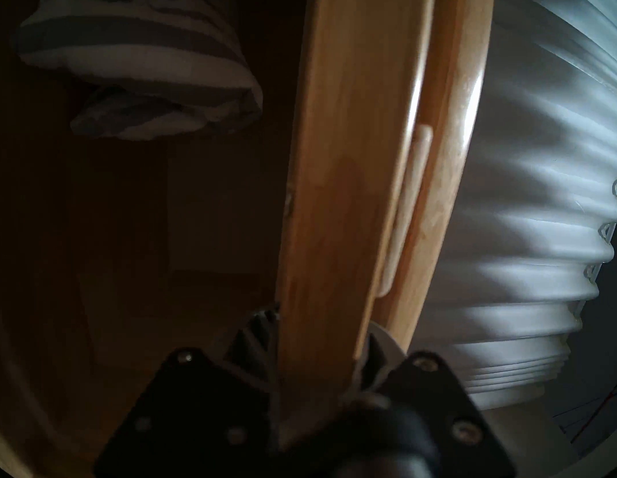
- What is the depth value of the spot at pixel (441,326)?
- Along the camera's viewing axis, the spot at pixel (441,326) is 1224 mm out.
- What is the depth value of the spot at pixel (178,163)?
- Along the camera's viewing axis, the spot at pixel (178,163) is 333 mm out.
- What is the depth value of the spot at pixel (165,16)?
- Along the camera's viewing axis, the spot at pixel (165,16) is 110 mm out.
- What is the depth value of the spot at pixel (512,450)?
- Along the camera's viewing axis, the spot at pixel (512,450) is 1301 mm out.
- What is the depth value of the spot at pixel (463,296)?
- Along the camera's viewing axis, the spot at pixel (463,296) is 1177 mm out.
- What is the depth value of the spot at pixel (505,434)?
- Along the camera's viewing axis, the spot at pixel (505,434) is 1396 mm out.
